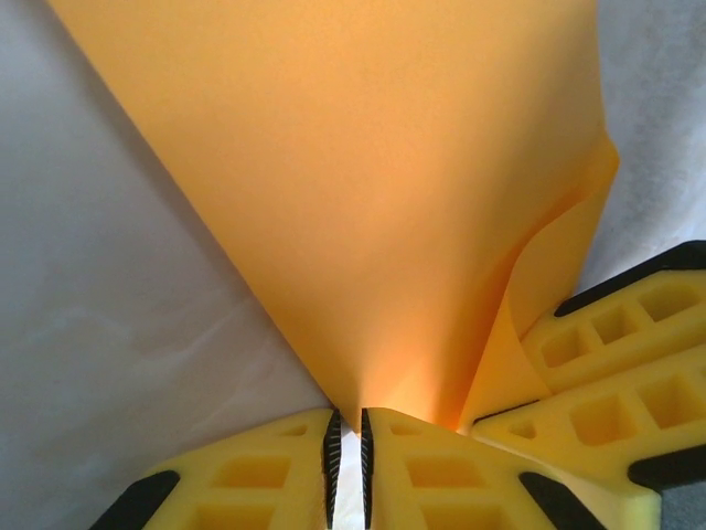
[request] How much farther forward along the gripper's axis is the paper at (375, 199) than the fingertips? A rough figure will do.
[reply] Approx. 1 centimeter.
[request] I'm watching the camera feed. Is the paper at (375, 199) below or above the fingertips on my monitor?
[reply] In the 2D image, the paper at (375, 199) is above the fingertips.
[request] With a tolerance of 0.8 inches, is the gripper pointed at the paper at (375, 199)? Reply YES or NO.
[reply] NO
